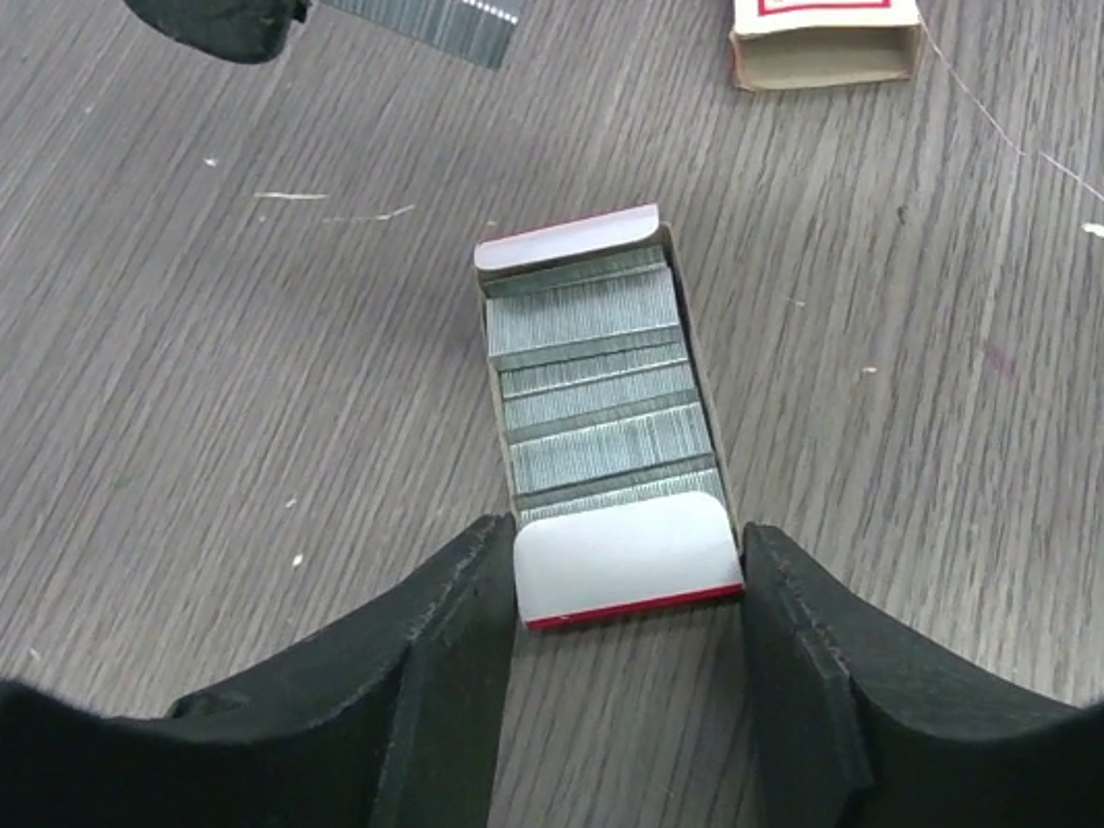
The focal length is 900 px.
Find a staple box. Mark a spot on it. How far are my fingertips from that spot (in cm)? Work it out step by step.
Where the fingertips would meet: at (628, 541), depth ≈ 14.9 cm
Staple box: at (829, 25), depth ≈ 17.9 cm
Forward = object depth - fingertip depth = 17.9 - 14.9 = 3.0 cm
Right of the fingertips ≈ 4.0 cm
Down from the fingertips ≈ -10.0 cm
Total distance = sqrt(forward^2 + right^2 + down^2) = sqrt(3.0^2 + 4.0^2 + (-10.0)^2) = 11.2 cm
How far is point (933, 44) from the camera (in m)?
0.195
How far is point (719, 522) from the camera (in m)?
0.143
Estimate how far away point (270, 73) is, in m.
0.216
